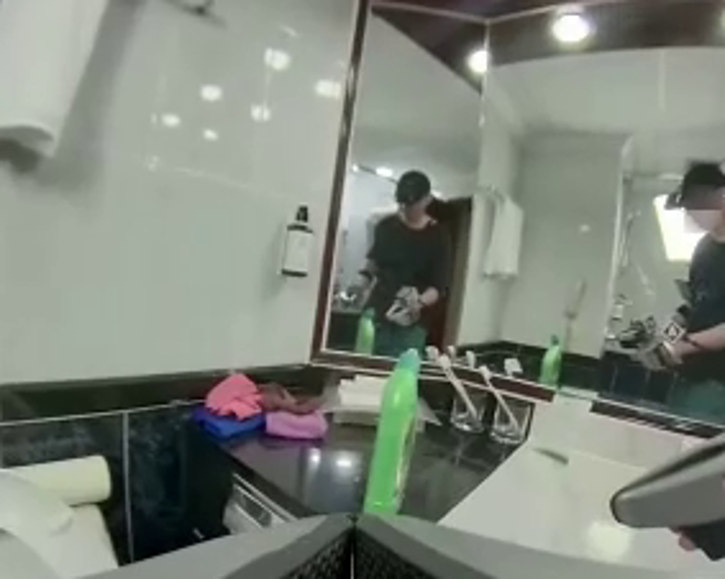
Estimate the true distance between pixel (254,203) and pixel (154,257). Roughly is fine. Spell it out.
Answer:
ten inches
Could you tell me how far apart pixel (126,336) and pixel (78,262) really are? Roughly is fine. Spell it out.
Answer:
six inches
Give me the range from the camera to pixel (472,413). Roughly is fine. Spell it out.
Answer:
thirty-six inches
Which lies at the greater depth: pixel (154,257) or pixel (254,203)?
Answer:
pixel (254,203)
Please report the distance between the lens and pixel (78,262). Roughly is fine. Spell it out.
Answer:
twenty-two inches
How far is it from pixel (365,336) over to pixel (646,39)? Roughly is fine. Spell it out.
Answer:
fifty-one inches
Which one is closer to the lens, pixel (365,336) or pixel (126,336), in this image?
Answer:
pixel (126,336)
